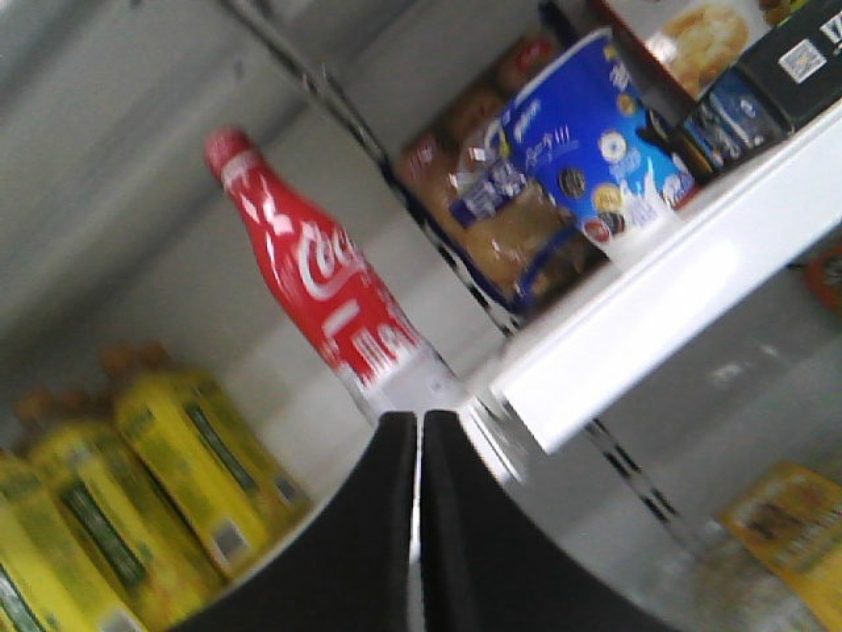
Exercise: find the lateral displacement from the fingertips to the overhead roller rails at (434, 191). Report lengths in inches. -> I can't spot any overhead roller rails.
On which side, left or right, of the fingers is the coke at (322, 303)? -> left
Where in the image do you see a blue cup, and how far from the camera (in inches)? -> (592, 132), 14.0 inches
